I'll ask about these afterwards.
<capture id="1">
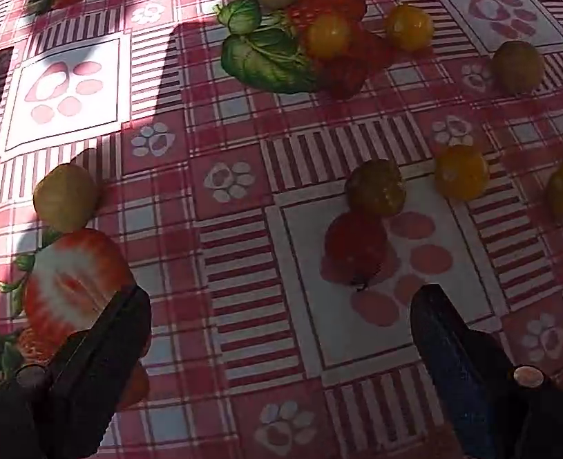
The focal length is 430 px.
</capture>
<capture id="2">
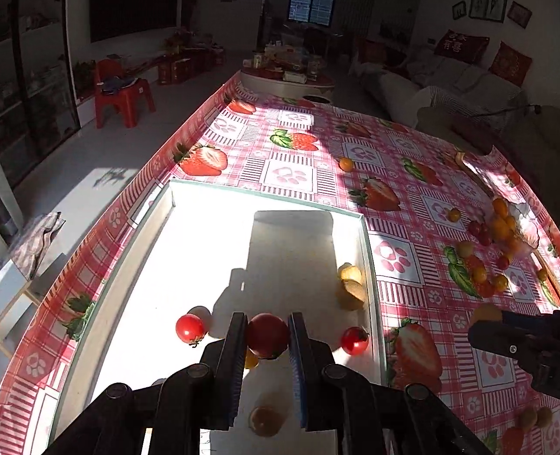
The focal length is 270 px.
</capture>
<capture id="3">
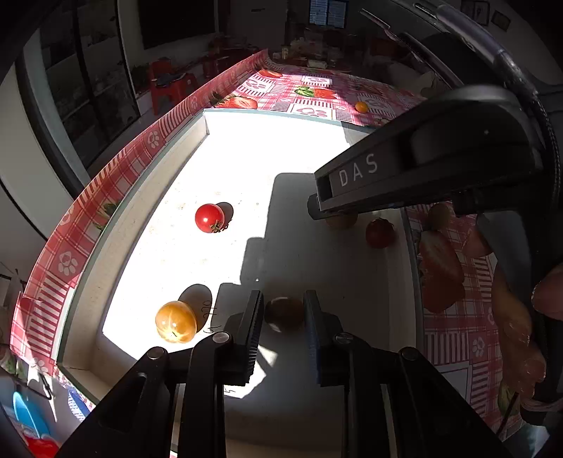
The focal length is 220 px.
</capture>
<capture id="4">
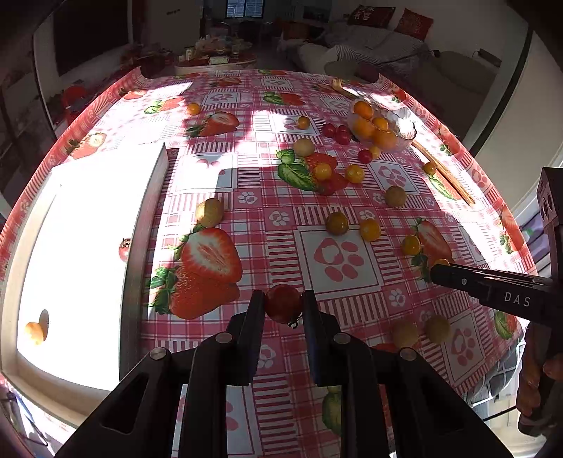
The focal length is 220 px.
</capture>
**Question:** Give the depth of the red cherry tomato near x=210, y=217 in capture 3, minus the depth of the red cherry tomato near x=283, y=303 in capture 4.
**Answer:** 33 mm

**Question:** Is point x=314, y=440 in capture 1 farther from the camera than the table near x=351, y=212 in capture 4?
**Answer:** no

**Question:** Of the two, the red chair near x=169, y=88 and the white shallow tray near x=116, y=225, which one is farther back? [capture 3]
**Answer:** the red chair

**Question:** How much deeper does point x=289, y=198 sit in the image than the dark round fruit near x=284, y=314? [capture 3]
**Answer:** around 69 mm

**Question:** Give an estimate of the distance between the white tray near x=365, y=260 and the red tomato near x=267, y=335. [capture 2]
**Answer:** around 156 mm

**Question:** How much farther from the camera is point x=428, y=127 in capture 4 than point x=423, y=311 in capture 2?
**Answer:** 158 mm

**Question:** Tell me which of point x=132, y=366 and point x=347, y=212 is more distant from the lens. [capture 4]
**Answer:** point x=347, y=212

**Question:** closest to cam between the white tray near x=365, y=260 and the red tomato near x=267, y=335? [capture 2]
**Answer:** the red tomato

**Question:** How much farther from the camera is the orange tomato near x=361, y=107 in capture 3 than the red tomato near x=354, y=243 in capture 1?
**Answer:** 170 mm

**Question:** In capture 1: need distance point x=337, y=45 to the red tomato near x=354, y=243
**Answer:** around 99 mm

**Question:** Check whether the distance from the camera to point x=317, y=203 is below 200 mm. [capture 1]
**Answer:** yes

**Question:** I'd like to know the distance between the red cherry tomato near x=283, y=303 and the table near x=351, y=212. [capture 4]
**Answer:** around 152 mm

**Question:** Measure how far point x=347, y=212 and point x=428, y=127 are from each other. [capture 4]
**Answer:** around 414 mm

